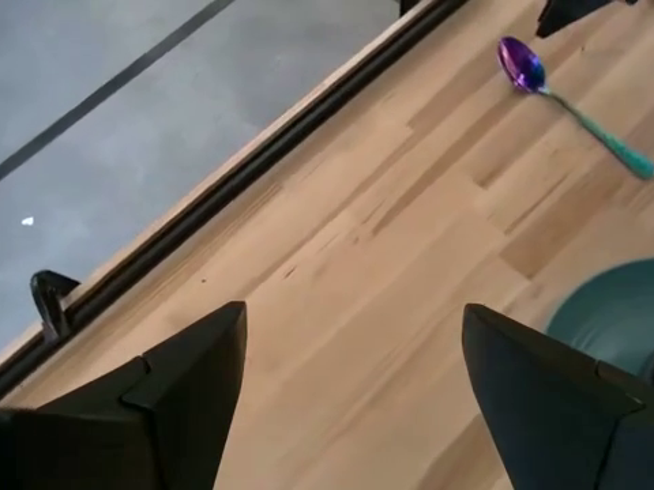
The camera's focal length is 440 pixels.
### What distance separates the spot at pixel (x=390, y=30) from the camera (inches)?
20.4 inches

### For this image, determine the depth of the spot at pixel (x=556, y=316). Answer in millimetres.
376 millimetres

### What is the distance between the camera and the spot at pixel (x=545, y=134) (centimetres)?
45.6 centimetres

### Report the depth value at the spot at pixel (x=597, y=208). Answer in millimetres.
419 millimetres

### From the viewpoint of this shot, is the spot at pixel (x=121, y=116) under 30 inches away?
No

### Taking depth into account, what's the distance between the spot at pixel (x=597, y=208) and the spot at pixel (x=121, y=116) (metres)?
1.807 metres

